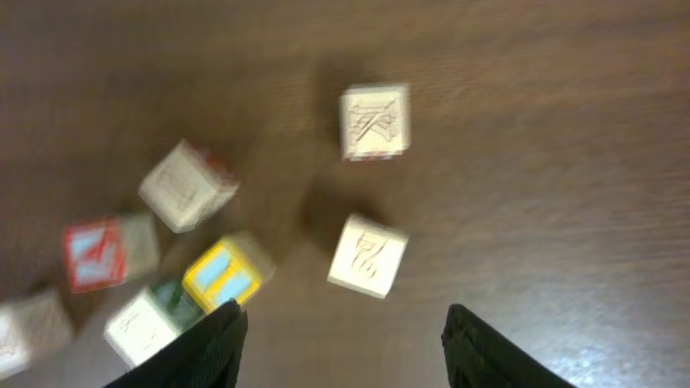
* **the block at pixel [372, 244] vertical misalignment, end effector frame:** down 2 centimeters
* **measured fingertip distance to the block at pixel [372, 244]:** 8 centimeters
